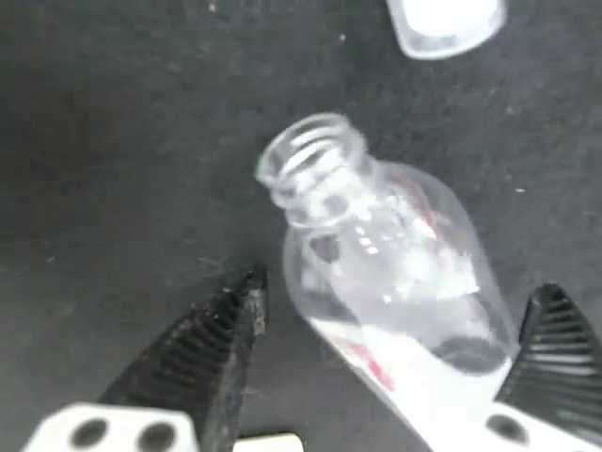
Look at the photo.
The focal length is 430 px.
### Estimate the camera's range to pixel [213, 63]. Report lengths in centimeters. Use a full sentence.
Seen from the camera, pixel [213, 63] lies at a depth of 8.4 cm.

### For this image, is the camera closer to pixel [267, 193] or not, when compared with pixel [150, 94]?
no

### Assess if pixel [183, 353] is at a larger distance from the camera than pixel [467, 206].
no

### Calculate the distance from pixel [40, 166] to pixel [213, 63]. Report lengths in centimeters. Use a full sentence.
Pixel [40, 166] and pixel [213, 63] sit about 4.3 cm from each other.

### Is pixel [101, 88] out past 5.2 cm from the camera?
yes

### How far is pixel [40, 166] from where the picture was taken? Report lengths in centimeters. Use a full sentence.
The depth of pixel [40, 166] is 9.0 cm.

### Between pixel [101, 88] and pixel [183, 353], how far is it? Report lengths in centimeters. Use a full sentence.
The real-world distance between pixel [183, 353] and pixel [101, 88] is approximately 5.8 cm.

